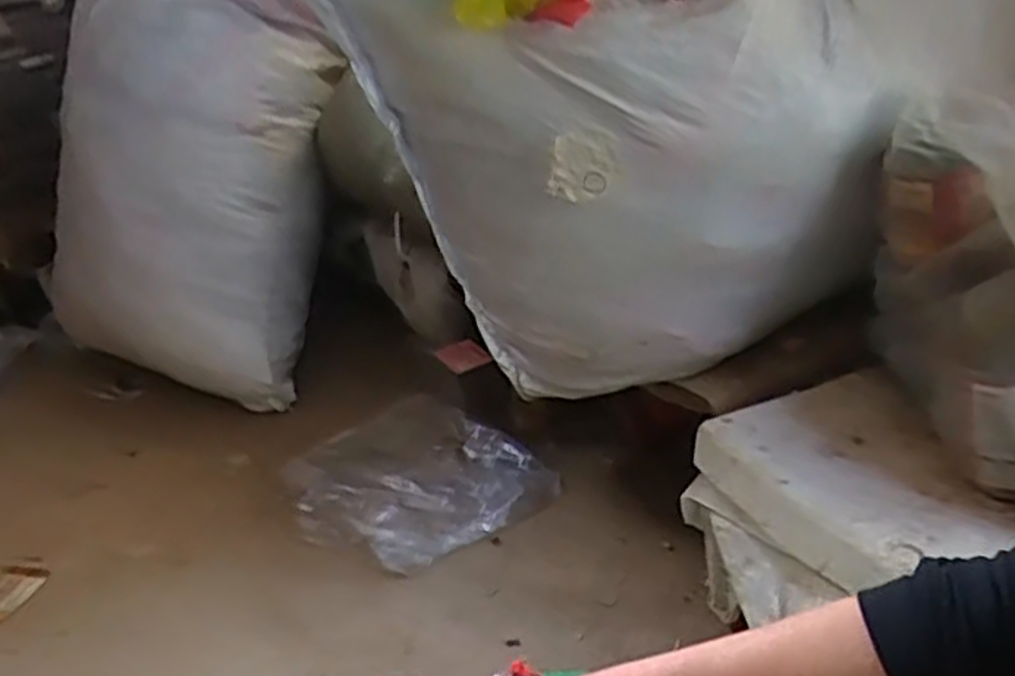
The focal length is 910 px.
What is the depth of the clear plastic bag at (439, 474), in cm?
140.0
